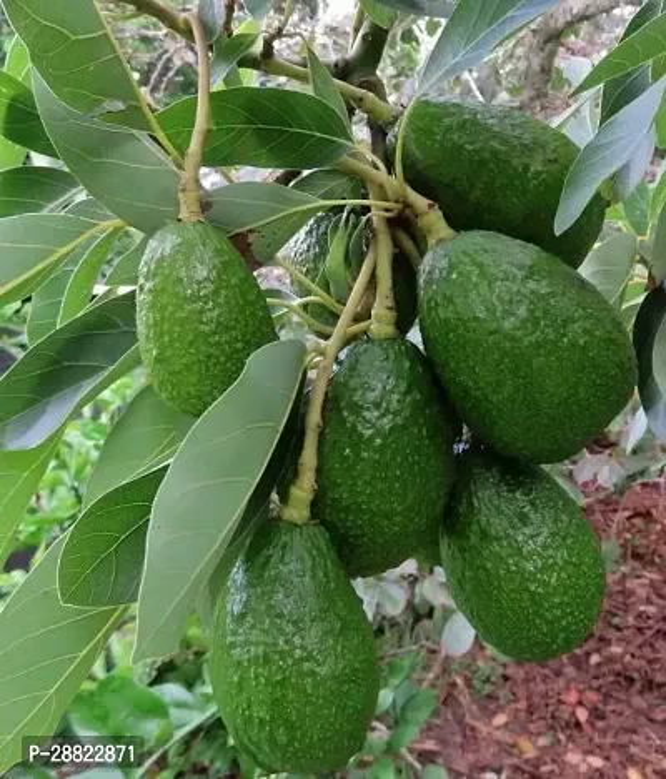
- I need the width of the avocado at [292, 654]. Tell me briefly.
- Just about 6.8 cm.
- longest dimension the fruit stalk at [315, 401]
Tell me briefly.
- Probably 12.5 cm.
- Pick the larger object: the green leaf at [210, 491] or the avocado at [292, 654]. Tell me briefly.
- The green leaf, I'd say.
